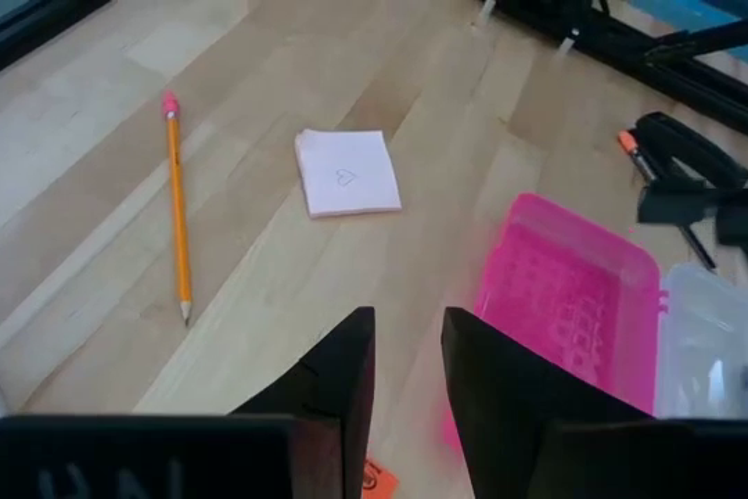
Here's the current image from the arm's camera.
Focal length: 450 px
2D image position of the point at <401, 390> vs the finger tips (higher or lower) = Lower.
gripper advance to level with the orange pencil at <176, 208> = 21 cm.
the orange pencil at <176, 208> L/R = Left.
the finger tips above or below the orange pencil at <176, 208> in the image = Below.
